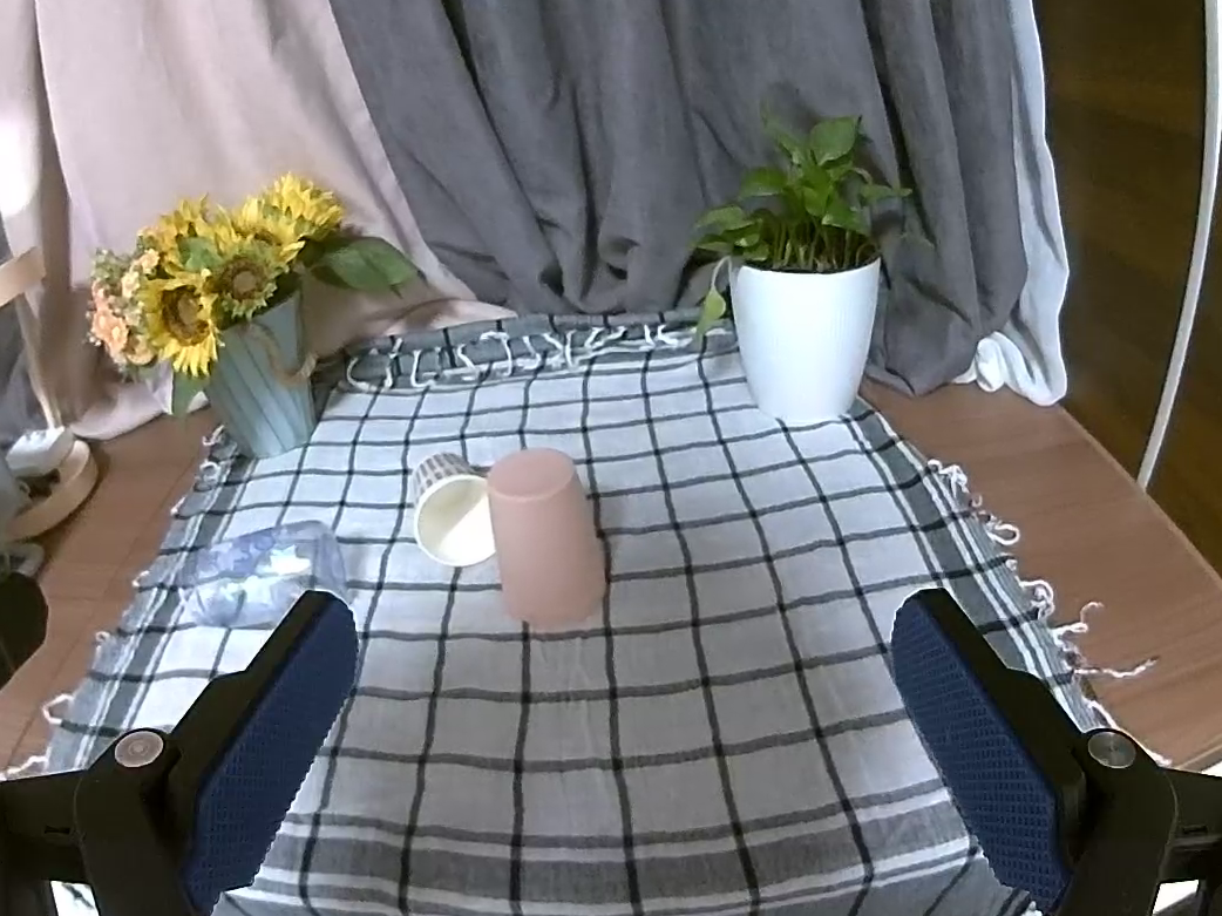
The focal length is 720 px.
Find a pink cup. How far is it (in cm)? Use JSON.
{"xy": [550, 557], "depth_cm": 45.2}
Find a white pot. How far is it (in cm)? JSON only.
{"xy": [803, 330], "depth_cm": 60.5}
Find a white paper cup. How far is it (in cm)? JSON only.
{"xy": [452, 526], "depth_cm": 52.8}
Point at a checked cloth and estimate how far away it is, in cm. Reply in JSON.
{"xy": [700, 780], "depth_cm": 35.5}
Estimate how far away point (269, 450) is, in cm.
70.1
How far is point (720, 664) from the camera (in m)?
0.43
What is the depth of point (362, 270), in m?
0.69
